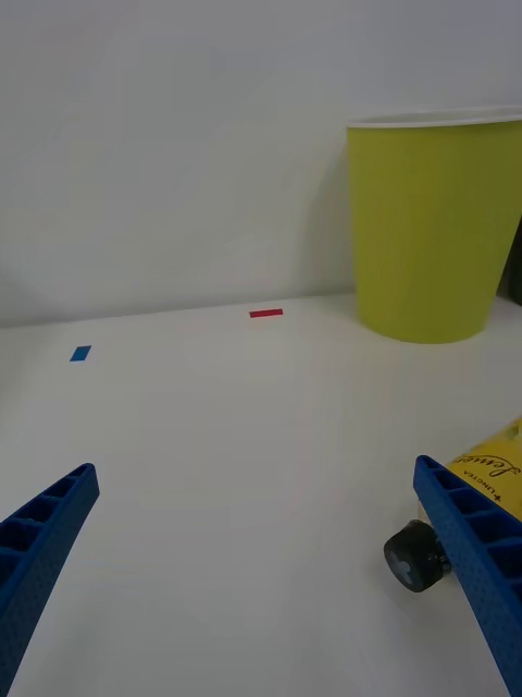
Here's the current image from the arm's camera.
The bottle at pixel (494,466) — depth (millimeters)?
Depth: 249 mm.
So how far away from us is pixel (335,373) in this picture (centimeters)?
Depth: 45.9 cm.
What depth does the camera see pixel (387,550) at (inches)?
The depth is 9.5 in.
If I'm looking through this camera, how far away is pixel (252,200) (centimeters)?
The camera is 56.4 cm from pixel (252,200).
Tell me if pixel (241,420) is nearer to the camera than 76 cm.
yes
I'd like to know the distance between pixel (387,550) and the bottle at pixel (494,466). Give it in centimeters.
Just about 8.0 cm.
